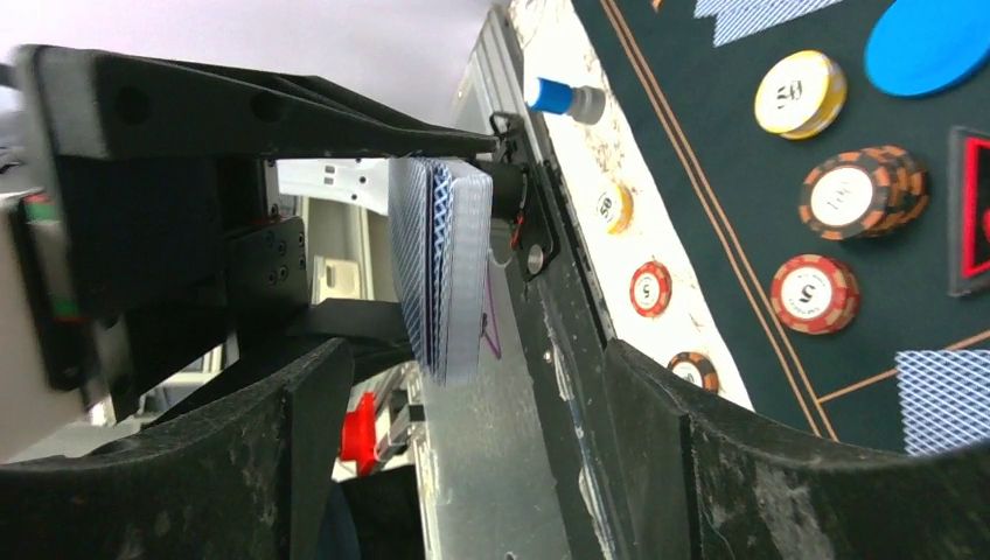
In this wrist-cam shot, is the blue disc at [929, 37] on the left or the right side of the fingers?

Right

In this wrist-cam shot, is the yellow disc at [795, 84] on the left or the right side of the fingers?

Right

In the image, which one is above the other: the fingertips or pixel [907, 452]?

The fingertips

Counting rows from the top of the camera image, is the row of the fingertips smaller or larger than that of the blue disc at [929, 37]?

Larger

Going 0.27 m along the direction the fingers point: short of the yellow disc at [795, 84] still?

No

